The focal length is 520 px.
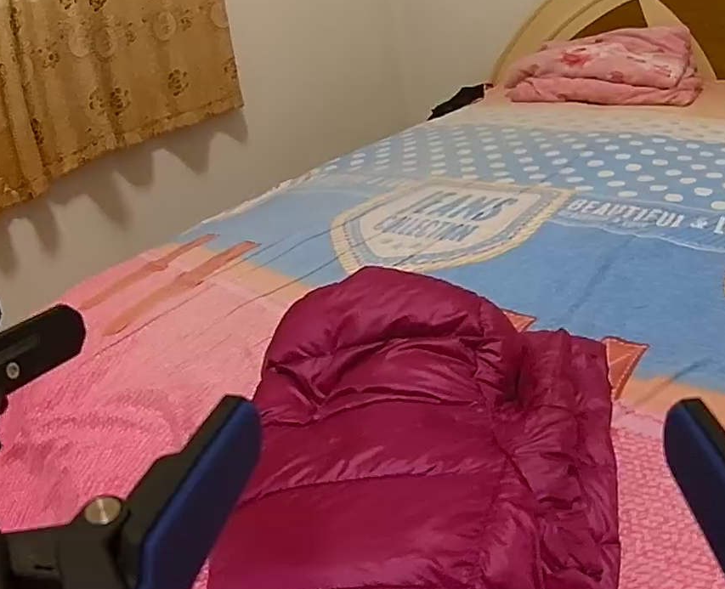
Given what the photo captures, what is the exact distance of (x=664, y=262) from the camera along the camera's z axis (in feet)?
1.705

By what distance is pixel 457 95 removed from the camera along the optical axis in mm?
2054

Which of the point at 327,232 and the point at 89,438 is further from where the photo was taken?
the point at 327,232

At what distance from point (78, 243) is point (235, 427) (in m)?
1.653

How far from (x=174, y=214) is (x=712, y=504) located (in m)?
1.823

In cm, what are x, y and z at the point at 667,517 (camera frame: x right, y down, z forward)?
(18.5, 14.7, 26.7)

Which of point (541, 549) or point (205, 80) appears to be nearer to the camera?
point (541, 549)

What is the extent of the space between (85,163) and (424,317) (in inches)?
58.62

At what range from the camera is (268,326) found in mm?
578

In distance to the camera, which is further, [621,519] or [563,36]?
[563,36]

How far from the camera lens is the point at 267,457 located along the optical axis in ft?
0.933

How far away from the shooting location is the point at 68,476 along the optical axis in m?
0.401

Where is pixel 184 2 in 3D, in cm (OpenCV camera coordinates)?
(-62.7, -92.8, 145.4)

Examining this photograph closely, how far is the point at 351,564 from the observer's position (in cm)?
19.5

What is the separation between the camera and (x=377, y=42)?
2.147 meters

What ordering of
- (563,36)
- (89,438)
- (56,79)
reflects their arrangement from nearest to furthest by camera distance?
(89,438)
(56,79)
(563,36)

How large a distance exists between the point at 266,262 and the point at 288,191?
1.044 feet

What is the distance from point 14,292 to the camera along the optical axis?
4.451ft

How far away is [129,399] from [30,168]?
114.2 centimetres

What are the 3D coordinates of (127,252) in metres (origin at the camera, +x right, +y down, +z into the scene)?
(-0.797, -0.124, 1.622)

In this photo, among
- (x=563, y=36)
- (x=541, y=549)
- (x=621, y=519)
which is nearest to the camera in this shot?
(x=541, y=549)

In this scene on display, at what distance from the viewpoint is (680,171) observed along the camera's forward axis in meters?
0.744

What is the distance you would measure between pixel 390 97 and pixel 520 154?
4.812 ft
